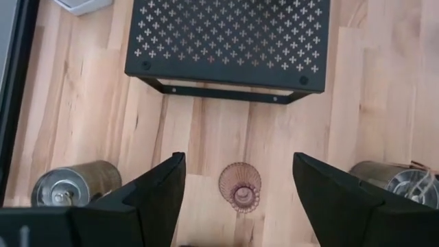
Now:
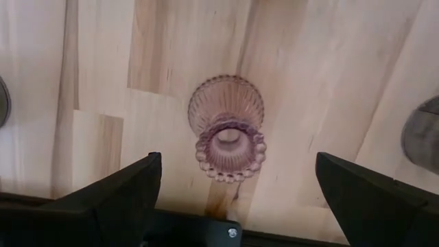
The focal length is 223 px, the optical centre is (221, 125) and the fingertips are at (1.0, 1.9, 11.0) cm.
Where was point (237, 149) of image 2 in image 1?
[247, 199]
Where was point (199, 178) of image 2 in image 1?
[227, 225]
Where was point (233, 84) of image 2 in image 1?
[242, 167]
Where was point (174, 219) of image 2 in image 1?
out of view
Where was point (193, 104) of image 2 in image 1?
[221, 179]
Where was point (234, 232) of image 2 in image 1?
out of view
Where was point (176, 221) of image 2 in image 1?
out of view
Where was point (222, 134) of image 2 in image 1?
[239, 192]
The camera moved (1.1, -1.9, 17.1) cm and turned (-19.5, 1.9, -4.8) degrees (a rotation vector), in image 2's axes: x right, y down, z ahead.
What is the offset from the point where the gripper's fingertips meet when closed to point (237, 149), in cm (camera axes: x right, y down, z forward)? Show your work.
In image 1: (247, 199)
Lens distortion: small
With the camera's turn undone = (247, 199) rotated by (19.5, -1.9, 4.8) degrees = (235, 122)
Parallax in y = 122 - 149 = -27 px
Pixels from centre = 122 - 125 = -3 px
Depth = (focal length * move down - pixels from centre * move ahead) / parallax = (223 * (-1.9) - (-3) * 17.1) / (-27) = (-423.7 - (-51.3)) / (-27) = -372.4 / (-27) = 13.8 cm
Right of the camera = (x - centre x) * depth / focal length = (237 - 221) * 13.8 / 223 = 1.0 cm
Down from the camera = (y - centre y) * depth / focal length = (149 - 125) * 13.8 / 223 = 1.5 cm
From the fingertips = (right, down, depth) - fingertips = (1.0, 1.5, 13.8) - (1.0, 1.9, 11.0) = (0.0, -0.4, 2.8) cm
Between the fingers? no
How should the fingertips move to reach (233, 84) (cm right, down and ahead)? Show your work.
In image 1: (242, 167)
Lens distortion: small
With the camera's turn undone = (242, 167) rotated by (19.5, -1.9, 4.8) degrees = (234, 92)
Parallax in y = 92 - 84 = 8 px, too small to triangulate
Estimated depth ~ 19.2 cm
Right of the camera = (x - centre x) * depth / focal length = (233 - 221) * 19.2 / 223 = 1.0 cm
Down from the camera = (y - centre y) * depth / focal length = (84 - 125) * 19.2 / 223 = -3.5 cm
From the fingertips = (right, down, depth) - fingertips = (1.0, -3.5, 19.2) - (1.0, 1.9, 11.0) = (0.0, -5.4, 8.2) cm
Between the fingers? no
